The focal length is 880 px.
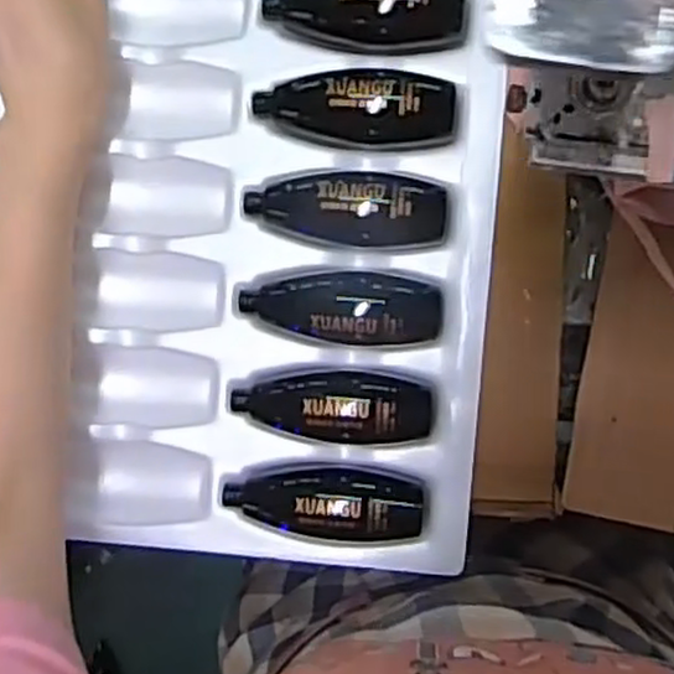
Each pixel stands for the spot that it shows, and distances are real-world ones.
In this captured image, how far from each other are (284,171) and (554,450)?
20.7 cm

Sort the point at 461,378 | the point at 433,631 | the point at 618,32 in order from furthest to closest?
the point at 461,378 > the point at 433,631 > the point at 618,32

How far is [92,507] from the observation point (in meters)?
0.47

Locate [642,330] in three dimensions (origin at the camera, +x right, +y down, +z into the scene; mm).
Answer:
(161, -3, 465)

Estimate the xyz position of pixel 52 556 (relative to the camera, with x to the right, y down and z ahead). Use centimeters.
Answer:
(-12.9, 10.0, 39.5)

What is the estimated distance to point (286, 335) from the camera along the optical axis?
0.47 metres

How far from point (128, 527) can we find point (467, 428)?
0.620 ft

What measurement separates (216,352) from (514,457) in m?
0.17

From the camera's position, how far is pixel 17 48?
425 millimetres

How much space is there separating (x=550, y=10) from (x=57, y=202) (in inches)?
12.58

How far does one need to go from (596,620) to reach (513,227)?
0.752ft

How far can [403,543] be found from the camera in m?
0.45

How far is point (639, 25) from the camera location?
160 millimetres

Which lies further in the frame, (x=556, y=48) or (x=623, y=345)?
(x=623, y=345)

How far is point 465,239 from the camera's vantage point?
45.5 cm

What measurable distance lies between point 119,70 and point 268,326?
16.0 cm

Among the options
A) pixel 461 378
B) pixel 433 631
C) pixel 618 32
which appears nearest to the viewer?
pixel 618 32

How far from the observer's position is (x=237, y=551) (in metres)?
0.46

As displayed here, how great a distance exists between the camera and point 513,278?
466 mm

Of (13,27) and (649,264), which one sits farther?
(649,264)

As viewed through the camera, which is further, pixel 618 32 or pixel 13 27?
pixel 13 27

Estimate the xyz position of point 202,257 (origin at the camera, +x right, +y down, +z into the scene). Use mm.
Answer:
(-71, -42, 470)

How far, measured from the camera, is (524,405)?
1.553ft
